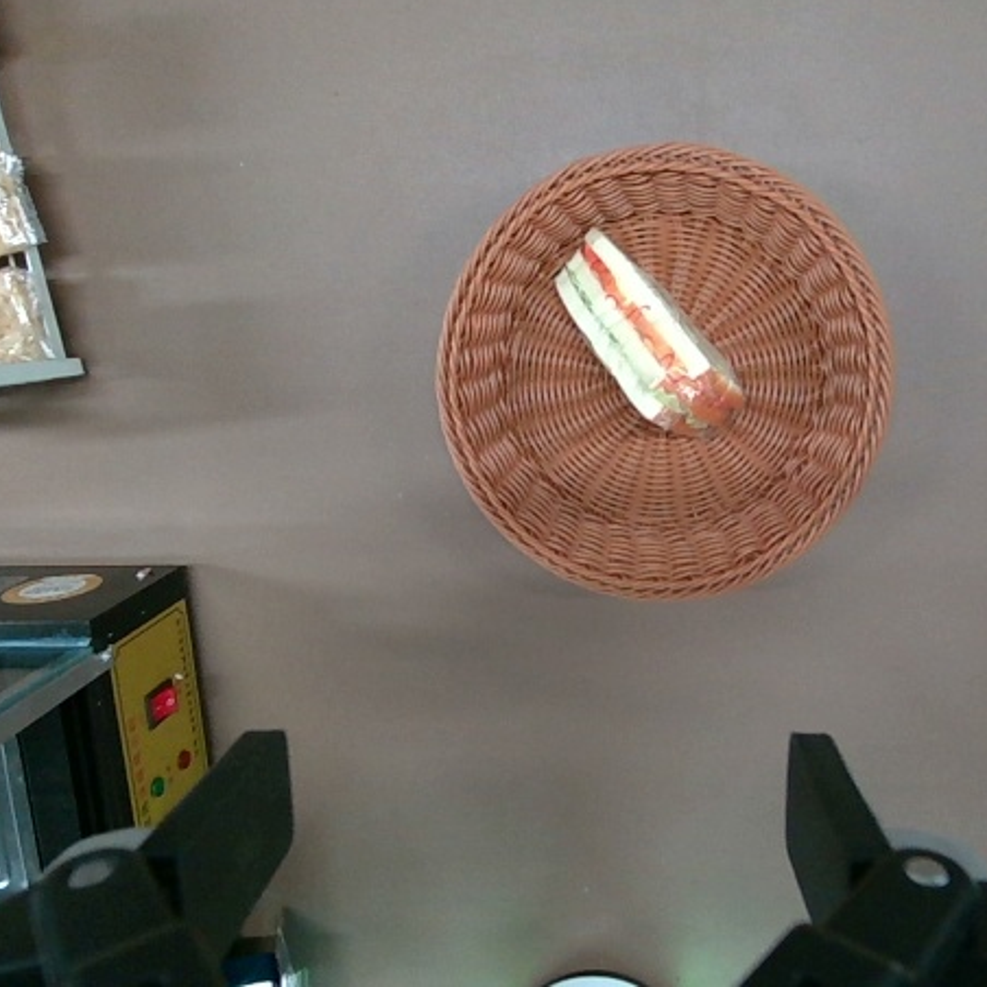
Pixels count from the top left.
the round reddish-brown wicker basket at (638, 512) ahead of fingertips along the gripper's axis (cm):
44
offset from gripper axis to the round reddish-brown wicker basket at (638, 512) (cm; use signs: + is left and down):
[-4, 5]
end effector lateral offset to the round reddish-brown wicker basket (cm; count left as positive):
-4
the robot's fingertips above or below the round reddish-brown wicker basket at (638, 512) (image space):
below
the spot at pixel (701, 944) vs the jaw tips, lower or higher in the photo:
lower
